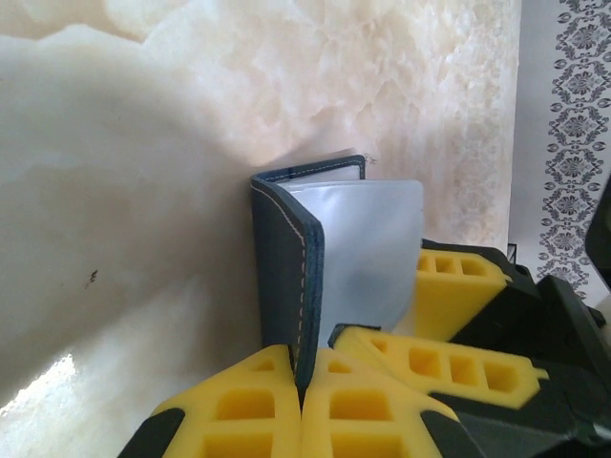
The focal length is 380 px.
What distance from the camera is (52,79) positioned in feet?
0.291

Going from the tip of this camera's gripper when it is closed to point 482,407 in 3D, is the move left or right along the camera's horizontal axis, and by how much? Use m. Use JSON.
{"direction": "right", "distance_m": 0.051}

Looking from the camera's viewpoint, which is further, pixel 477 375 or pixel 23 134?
pixel 477 375

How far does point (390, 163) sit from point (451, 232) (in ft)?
0.480

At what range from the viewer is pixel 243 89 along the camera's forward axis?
13.5cm

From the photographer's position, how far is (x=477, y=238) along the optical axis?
428 mm

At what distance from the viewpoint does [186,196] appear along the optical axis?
12.1 centimetres

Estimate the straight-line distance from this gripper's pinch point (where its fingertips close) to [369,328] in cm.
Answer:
4.5

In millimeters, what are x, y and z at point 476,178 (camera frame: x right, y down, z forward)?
(189, -57, 398)

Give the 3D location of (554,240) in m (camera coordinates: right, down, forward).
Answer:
(0.410, 0.014, 0.598)

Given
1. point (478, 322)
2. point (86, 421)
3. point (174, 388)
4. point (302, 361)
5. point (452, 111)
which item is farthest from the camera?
point (452, 111)

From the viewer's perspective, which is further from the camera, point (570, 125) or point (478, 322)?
point (570, 125)

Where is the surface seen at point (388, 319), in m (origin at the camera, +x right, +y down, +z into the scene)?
(0.037, 0.036, 0.157)

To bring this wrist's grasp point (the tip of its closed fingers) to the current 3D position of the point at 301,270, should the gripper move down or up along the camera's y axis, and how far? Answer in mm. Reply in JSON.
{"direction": "up", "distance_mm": 26}

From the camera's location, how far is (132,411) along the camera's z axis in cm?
11.4

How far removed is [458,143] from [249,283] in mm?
270

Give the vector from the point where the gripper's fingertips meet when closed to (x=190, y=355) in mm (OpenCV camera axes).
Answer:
(-38, 8, 35)

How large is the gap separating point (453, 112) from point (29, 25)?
12.22 inches

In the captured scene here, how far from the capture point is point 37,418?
9.3cm

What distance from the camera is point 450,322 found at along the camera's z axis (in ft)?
0.543

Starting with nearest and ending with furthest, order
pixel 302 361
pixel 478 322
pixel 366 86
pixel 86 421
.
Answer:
pixel 302 361, pixel 86 421, pixel 478 322, pixel 366 86

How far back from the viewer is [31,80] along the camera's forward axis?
86 mm

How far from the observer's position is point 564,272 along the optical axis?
602 millimetres

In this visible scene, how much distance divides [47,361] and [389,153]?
0.198m

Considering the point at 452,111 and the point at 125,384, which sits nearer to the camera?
the point at 125,384

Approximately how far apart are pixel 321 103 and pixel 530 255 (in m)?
0.598
